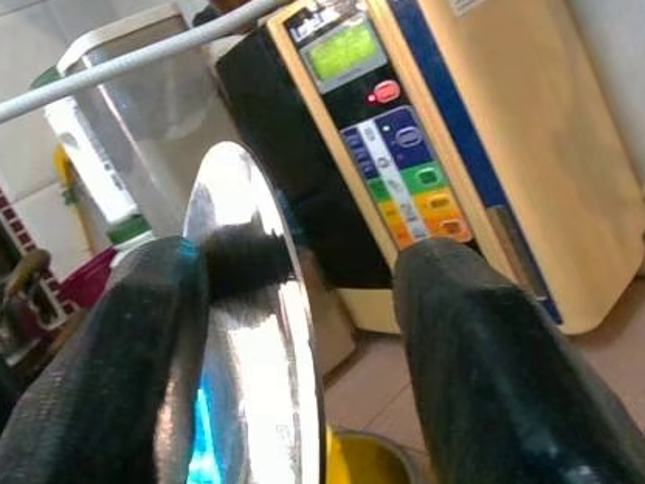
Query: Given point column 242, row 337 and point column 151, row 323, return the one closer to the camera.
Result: The closer one is point column 151, row 323.
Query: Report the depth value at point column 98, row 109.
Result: Approximately 51.7cm.
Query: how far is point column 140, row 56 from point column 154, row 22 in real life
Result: Around 6.6cm, point to point.
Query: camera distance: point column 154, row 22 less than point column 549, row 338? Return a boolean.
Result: false
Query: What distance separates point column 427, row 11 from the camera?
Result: About 35.7cm.
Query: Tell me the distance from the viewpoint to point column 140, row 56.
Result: The depth is 45.7cm.
